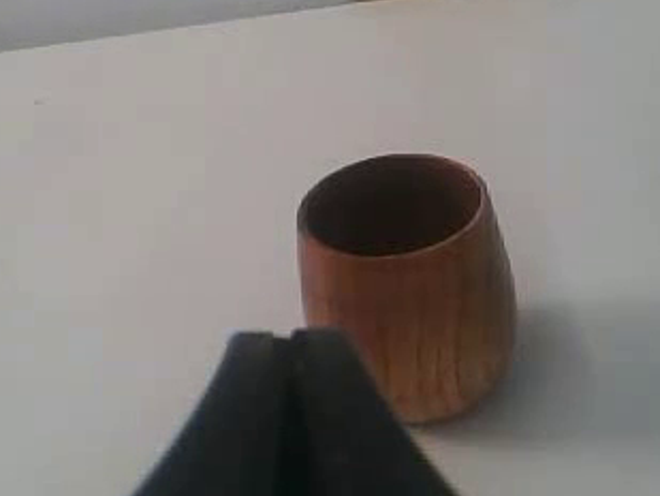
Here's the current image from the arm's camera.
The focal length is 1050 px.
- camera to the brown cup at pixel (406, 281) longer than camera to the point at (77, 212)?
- No
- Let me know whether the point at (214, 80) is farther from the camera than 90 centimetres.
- No
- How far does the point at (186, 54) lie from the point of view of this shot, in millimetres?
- The camera is 679 millimetres from the point at (186, 54).
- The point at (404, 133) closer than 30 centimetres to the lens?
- No
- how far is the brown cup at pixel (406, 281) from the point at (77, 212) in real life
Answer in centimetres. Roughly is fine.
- Roughly 25 centimetres in a straight line.
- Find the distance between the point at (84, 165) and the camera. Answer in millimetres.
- Close to 570 millimetres.
